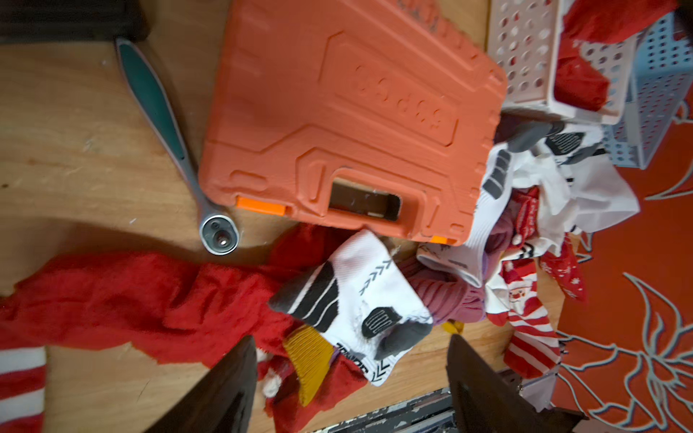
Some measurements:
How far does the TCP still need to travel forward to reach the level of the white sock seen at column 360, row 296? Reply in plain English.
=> Around 0.109 m to go.
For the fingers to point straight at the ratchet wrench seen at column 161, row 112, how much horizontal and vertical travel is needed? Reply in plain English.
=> About 0.130 m left and 0.068 m up.
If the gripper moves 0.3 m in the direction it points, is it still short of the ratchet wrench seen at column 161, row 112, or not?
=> No
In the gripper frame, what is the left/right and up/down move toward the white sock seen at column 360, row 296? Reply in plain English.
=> The gripper should go 0.010 m right and 0.086 m down.
